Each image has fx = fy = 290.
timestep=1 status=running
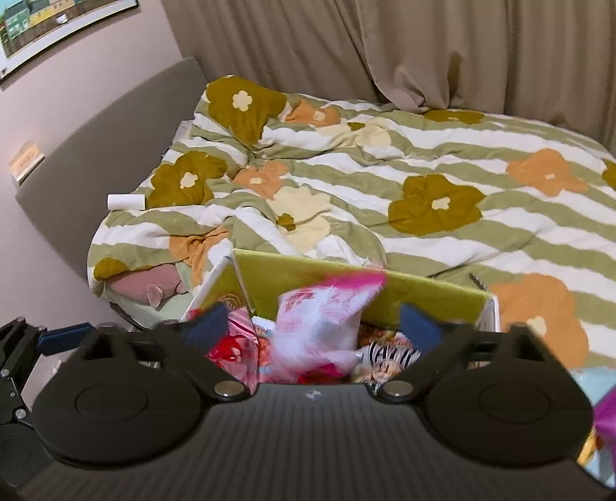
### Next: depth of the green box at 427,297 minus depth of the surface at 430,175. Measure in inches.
-19.8 in

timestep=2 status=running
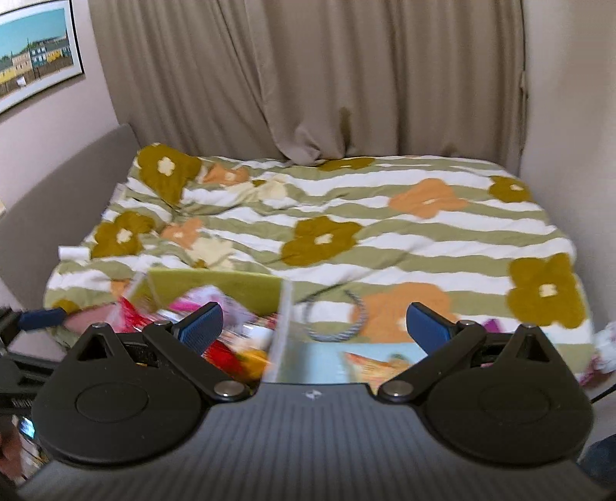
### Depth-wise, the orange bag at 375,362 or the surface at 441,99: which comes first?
the orange bag at 375,362

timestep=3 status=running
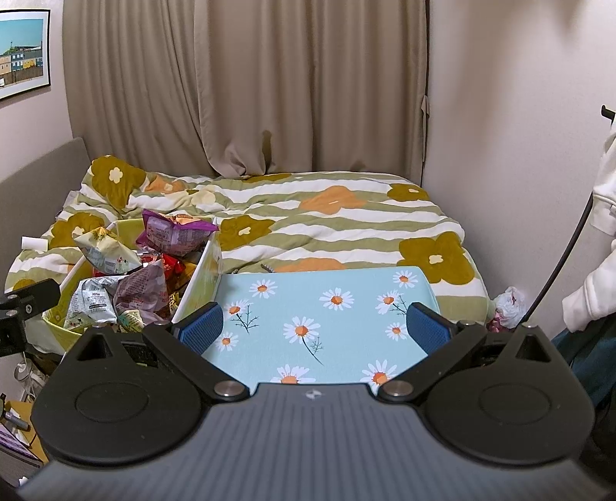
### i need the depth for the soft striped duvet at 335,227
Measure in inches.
41.2 in

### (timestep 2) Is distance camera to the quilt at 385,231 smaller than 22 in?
no

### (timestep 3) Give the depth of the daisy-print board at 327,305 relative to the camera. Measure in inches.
19.7 in

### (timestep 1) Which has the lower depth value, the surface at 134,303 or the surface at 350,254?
the surface at 350,254

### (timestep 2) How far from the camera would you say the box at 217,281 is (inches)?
15.2 in

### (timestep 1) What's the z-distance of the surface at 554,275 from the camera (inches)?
17.8 in

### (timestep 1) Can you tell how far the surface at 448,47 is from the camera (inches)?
30.2 in

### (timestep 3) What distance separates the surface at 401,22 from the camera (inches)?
44.2 in

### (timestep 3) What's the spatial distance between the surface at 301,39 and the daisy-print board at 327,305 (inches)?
51.2 in

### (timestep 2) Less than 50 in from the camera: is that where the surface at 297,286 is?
yes

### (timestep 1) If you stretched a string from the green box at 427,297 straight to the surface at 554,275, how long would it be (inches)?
19.3 in

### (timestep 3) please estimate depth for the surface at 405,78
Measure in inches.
52.0 in

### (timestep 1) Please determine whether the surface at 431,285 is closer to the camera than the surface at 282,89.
yes

